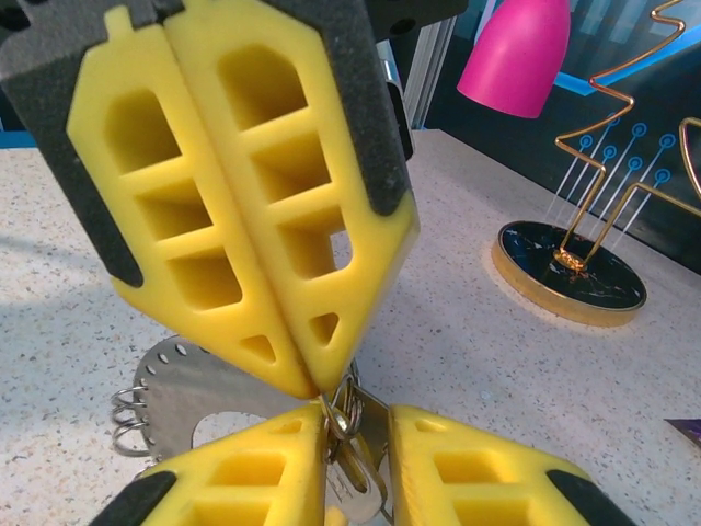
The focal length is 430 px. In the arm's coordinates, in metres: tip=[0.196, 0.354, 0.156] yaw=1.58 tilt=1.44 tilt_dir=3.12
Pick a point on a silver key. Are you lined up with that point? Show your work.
Silver key: at (367, 466)
Going straight down, the gripper lands at: (355, 436)
Offset right in the image: about 0.004 m
Offset up in the image: about -0.003 m
Image right, in the arm's axes = (cos(yaw), sin(yaw)) = (cos(1.58), sin(1.58)) = (-0.009, 1.000)
Image up, in the arm's axes = (-sin(yaw), cos(yaw)) = (-1.000, -0.009)
Move = offset right * image right + offset up * image up = 0.004 * (-0.009, 1.000) + (-0.003) * (-1.000, -0.009) = (0.003, 0.004) m
New position = tip + move = (0.196, 0.354) + (0.003, 0.004) = (0.199, 0.358) m
Length of the move = sqrt(0.003^2 + 0.004^2) = 0.005 m
Lined up (within 0.02 m)? 0.005 < 0.02, so yes
